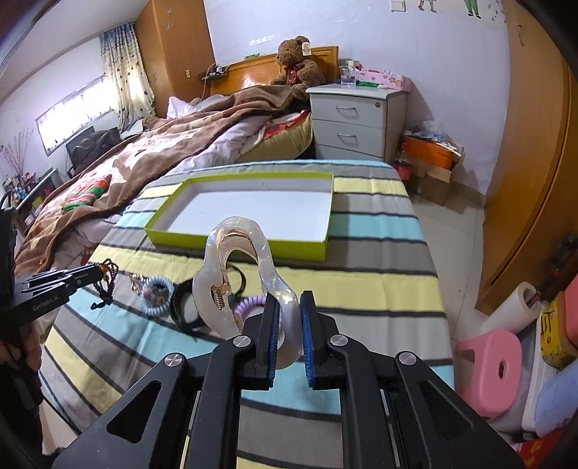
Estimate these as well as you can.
How distant is pixel <167, 286> from pixel <334, 376> (cm)? Round it. Digits only.
24

the depth at pixel <129, 362> (cm)? Round it. Digits only.
18

Does pixel <334, 376> fall at a range of less than 8.5 cm from the camera?
Yes.

Given 240 cm, is pixel <401, 177> nearer the camera than that?
Yes.

Pixel <453, 220> — depth (cm)? Round it. Digits only.
94

